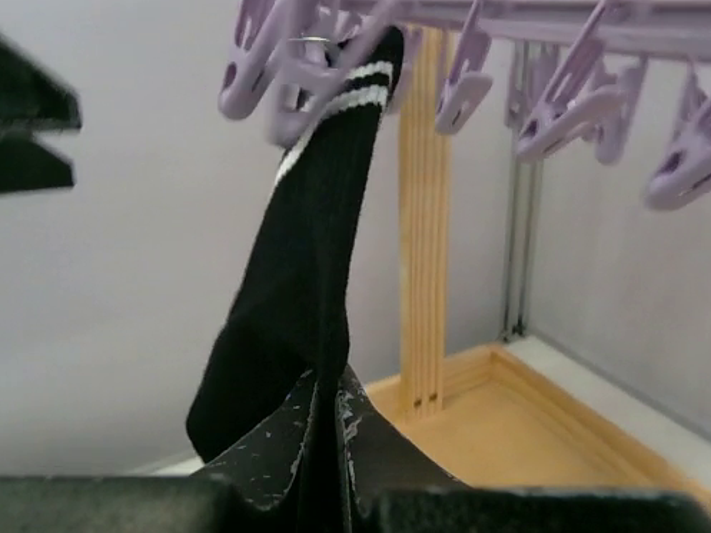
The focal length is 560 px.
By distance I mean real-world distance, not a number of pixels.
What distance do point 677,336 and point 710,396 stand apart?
0.233 ft

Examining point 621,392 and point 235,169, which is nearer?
point 235,169

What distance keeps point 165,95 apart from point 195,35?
62mm

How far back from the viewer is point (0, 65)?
162 millimetres

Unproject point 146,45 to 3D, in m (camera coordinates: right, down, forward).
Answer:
(-0.192, -0.202, 0.519)

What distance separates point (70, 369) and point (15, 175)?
39.7 cm

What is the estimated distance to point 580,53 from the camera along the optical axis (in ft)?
0.550

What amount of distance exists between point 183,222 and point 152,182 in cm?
5.2

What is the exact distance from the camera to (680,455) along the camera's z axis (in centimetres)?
56.6

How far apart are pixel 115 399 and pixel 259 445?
593 millimetres

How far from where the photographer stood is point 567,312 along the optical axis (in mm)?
768

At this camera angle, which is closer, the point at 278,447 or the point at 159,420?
the point at 278,447

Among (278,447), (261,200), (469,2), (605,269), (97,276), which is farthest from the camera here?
(605,269)

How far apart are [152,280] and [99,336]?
0.081 m

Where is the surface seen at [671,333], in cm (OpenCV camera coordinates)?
(35.5, 7.6, 63.0)

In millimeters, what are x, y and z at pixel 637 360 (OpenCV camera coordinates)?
(341, 115, 677)

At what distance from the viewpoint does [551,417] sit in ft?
1.954

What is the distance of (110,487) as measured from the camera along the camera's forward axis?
33 mm

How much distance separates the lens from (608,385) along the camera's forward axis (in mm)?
676

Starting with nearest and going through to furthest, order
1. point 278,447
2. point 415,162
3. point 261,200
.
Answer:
1. point 278,447
2. point 415,162
3. point 261,200

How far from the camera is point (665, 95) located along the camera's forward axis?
58.7 centimetres

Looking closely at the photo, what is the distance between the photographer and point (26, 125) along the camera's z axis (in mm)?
164

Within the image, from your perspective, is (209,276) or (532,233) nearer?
(209,276)
